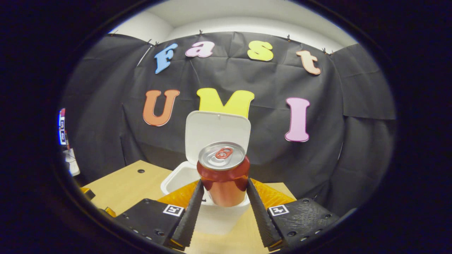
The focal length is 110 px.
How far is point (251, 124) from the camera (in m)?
0.65
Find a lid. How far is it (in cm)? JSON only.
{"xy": [212, 127], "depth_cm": 33.0}
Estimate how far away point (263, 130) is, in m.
0.64
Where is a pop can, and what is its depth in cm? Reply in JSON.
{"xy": [223, 161], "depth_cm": 10.6}
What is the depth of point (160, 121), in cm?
69.2
